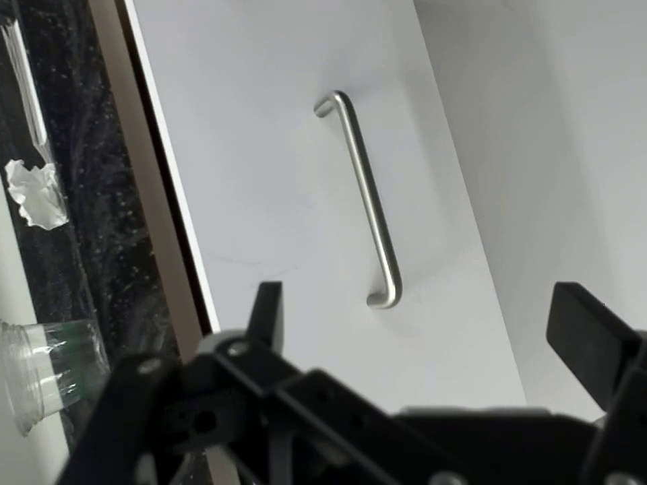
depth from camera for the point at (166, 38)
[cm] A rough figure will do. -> 24 cm.
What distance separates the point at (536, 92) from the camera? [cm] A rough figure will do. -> 49 cm.
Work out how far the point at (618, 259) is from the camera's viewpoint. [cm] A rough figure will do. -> 49 cm.
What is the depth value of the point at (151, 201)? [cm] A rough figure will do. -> 29 cm.
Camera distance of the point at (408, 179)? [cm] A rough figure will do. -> 25 cm.
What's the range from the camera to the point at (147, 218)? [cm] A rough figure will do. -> 29 cm.
